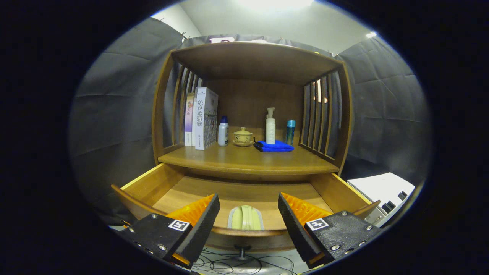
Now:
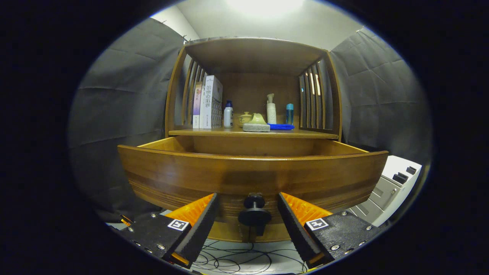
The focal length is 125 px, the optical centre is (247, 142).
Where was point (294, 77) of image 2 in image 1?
[299, 87]
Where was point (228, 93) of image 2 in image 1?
[224, 103]
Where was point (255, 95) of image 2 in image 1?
[253, 107]
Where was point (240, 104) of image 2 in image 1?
[237, 116]
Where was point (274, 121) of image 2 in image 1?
[273, 139]
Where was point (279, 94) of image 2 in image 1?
[281, 107]
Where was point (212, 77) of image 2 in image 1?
[204, 89]
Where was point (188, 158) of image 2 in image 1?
hidden
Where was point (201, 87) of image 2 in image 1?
[193, 100]
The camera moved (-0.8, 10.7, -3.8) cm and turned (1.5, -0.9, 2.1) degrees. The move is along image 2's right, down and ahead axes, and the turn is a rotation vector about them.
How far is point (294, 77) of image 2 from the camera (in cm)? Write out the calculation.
In image 1: (299, 87)
Lens distortion: too large to triangulate
Depth by eye ≈ 61.1 cm
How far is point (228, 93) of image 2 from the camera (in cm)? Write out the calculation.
In image 1: (224, 103)
Lens distortion: too large to triangulate
Depth by eye ≈ 63.8 cm
